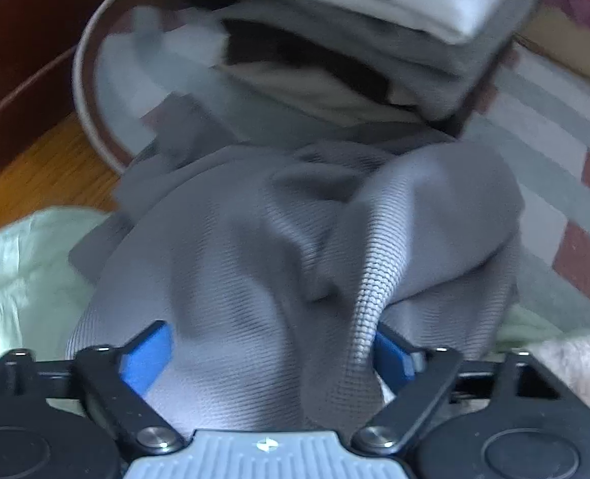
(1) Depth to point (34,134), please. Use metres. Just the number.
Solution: 0.391
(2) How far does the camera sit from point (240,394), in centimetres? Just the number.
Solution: 17.8
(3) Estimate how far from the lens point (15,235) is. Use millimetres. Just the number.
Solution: 297
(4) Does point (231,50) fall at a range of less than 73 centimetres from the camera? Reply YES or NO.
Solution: YES
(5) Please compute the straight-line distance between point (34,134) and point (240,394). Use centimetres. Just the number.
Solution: 43.1
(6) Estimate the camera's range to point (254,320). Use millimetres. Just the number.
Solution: 189
